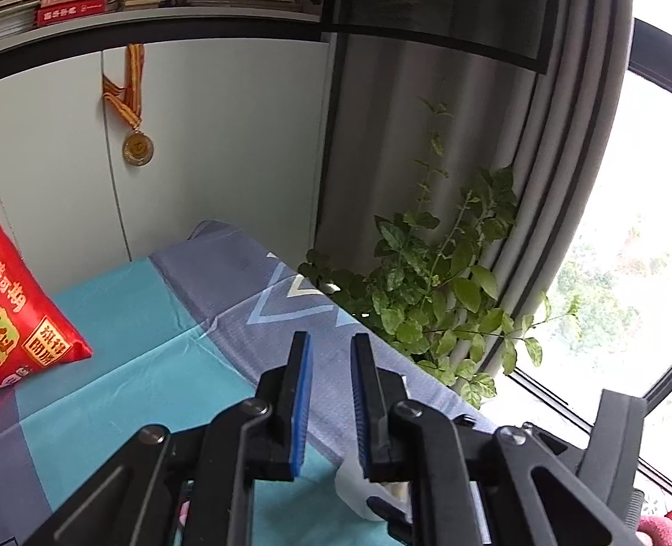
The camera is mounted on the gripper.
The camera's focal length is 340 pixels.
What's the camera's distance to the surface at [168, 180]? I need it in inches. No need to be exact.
24 in.
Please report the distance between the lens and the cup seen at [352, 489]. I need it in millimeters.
220 mm.
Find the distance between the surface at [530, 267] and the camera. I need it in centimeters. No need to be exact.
63 cm.
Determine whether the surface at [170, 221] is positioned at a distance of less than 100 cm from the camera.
Yes.
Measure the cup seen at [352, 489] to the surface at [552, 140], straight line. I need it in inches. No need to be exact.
25 in.
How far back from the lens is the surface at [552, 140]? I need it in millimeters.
494 mm.
